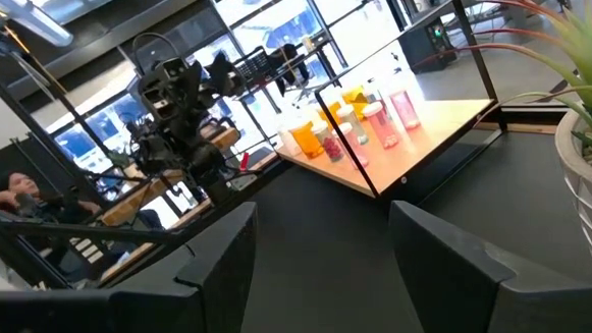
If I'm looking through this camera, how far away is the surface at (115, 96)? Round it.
I'd say 403cm.
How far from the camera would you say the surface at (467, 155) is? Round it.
About 42cm.
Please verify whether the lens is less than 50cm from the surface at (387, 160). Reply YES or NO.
YES
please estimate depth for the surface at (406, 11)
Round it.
It's about 389cm away.
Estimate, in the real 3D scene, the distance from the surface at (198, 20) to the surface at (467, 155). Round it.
It's about 464cm.
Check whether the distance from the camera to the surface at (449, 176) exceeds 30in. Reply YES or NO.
NO
